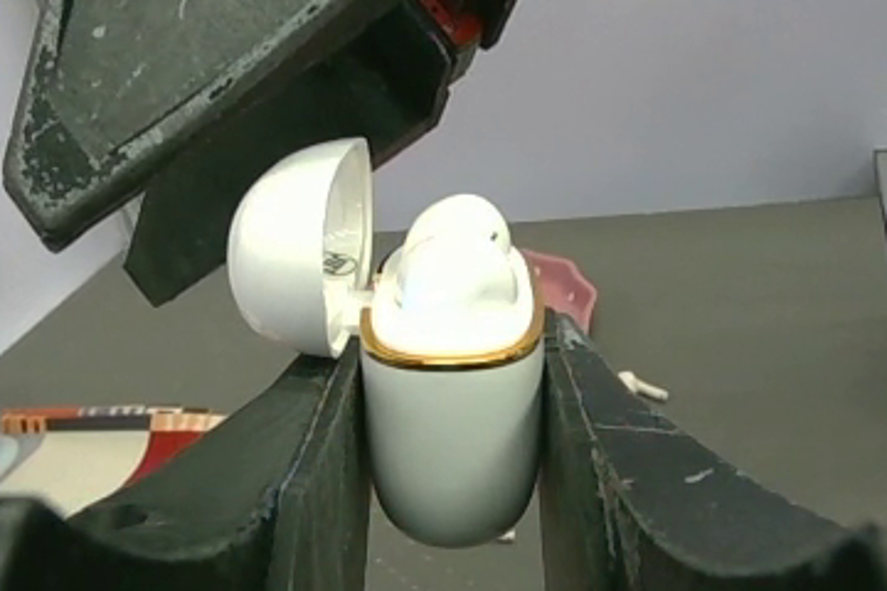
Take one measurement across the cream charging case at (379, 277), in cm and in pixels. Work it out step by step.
Physical span ~ 5.1 cm
Edges: (292, 156), (531, 485)
Span in pixels = sqrt((531 - 292)**2 + (485 - 156)**2) = 407 px
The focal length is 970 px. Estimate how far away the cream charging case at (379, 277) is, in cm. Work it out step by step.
Depth = focal length * physical span / span in pixels = 970 * 5.1 / 407 = 12.2 cm
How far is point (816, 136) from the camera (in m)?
0.77
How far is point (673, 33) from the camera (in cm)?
76.3
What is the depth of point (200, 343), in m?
0.76
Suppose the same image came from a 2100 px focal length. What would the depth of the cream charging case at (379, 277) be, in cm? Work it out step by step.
Depth = focal length * physical span / span in pixels = 2100 * 5.1 / 407 = 26.3 cm
